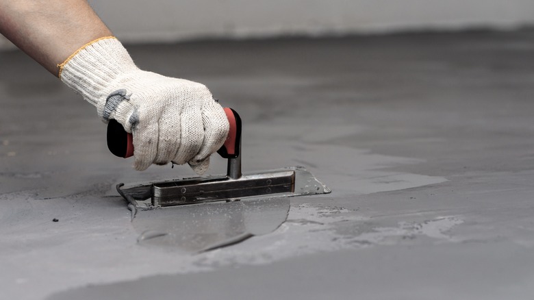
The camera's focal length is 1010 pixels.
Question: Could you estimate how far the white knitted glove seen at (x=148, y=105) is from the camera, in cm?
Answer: Roughly 102.3 centimeters from the viewpoint.

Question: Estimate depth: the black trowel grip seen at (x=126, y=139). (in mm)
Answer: 1039 millimeters.

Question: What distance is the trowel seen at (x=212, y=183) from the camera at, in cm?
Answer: I'd say 111.1 centimeters.

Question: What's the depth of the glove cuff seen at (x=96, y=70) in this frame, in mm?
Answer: 1057 millimeters.

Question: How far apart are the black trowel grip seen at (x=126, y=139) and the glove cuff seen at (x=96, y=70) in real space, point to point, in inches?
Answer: Roughly 3.2 inches.

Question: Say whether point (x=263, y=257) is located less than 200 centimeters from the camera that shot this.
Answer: Yes

